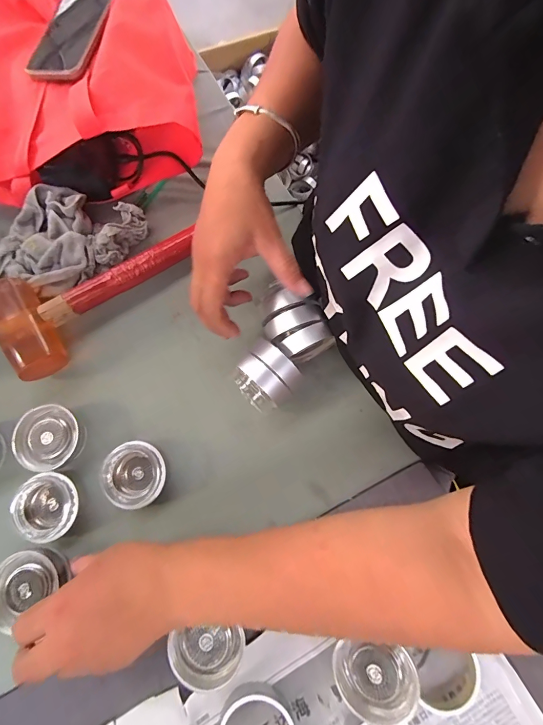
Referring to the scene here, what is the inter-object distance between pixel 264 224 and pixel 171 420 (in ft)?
0.740

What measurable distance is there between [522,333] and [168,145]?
41.6 cm

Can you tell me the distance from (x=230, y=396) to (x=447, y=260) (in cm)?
25.2

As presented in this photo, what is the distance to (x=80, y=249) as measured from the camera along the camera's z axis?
40.2 cm

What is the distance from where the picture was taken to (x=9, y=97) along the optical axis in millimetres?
415

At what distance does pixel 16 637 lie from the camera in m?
0.279

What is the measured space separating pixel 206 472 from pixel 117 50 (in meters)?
0.475

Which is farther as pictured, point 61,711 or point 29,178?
point 29,178

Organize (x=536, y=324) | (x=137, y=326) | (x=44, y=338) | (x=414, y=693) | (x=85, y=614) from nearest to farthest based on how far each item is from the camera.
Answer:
(x=536, y=324)
(x=85, y=614)
(x=414, y=693)
(x=44, y=338)
(x=137, y=326)

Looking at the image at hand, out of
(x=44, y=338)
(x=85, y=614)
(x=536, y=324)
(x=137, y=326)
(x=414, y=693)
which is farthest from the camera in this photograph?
(x=137, y=326)

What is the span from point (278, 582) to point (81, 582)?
0.153 metres

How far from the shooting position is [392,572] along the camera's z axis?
0.258 metres

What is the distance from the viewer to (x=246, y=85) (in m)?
0.892

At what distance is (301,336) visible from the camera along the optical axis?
36.4 centimetres

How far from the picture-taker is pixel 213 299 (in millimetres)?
333

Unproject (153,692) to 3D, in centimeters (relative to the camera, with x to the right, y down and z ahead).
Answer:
(-10.6, 29.0, 33.4)

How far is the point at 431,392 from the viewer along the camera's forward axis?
274mm

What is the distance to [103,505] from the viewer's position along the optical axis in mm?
369

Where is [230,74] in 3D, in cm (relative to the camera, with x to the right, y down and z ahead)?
(-10.9, -75.9, 91.3)

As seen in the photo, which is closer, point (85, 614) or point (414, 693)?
point (85, 614)

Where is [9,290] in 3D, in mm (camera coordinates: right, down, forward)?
(-285, -80, 371)

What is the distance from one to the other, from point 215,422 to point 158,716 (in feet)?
0.834

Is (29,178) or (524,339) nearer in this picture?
(524,339)
